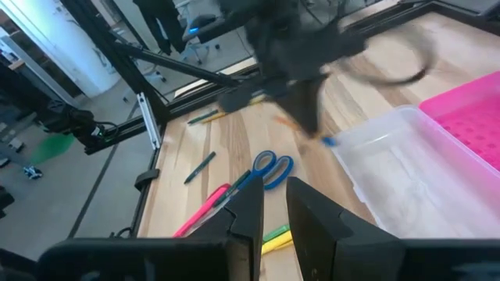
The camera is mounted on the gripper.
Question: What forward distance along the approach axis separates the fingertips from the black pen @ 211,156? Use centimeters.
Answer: ~38.6cm

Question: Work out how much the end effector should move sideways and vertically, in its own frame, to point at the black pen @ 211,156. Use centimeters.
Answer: 9.2cm left and 15.6cm down

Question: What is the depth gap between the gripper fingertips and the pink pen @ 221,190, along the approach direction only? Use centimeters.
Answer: ~28.6cm

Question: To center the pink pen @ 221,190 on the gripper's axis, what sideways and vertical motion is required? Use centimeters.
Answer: 6.1cm left and 17.5cm down

